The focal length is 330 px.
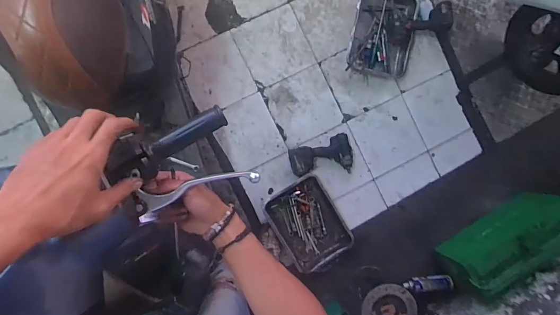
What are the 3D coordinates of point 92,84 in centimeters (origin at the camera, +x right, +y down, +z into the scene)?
(-44.3, -17.2, 77.7)

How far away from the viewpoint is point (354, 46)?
1.485 metres

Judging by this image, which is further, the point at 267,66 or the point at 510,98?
the point at 510,98

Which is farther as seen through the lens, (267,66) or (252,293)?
(267,66)

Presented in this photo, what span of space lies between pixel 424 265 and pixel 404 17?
1.182m

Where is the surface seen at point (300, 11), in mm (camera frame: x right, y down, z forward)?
(96, -673, 1518)

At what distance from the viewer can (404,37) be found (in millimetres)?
1563

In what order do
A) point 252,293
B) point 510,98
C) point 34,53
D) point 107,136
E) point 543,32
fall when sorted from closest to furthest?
point 107,136
point 252,293
point 34,53
point 543,32
point 510,98

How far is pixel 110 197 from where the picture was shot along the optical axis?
15.13 inches

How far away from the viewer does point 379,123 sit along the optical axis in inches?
62.16

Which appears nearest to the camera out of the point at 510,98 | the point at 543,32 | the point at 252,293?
the point at 252,293

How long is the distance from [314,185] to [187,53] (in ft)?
2.685

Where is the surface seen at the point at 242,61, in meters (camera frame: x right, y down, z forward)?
(-0.169, -0.435, 1.488)

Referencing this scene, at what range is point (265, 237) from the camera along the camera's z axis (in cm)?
147.2

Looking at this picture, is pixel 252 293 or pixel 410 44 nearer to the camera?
pixel 252 293

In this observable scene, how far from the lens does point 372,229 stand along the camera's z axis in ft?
5.164

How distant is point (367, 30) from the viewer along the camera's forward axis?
4.951 feet

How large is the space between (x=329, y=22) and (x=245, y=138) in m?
0.666

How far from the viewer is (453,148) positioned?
5.380 feet

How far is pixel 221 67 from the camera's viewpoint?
1487mm

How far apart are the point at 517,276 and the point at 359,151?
88.4 centimetres

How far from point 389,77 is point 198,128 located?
4.363 feet

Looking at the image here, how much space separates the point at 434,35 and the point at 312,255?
120.3 centimetres
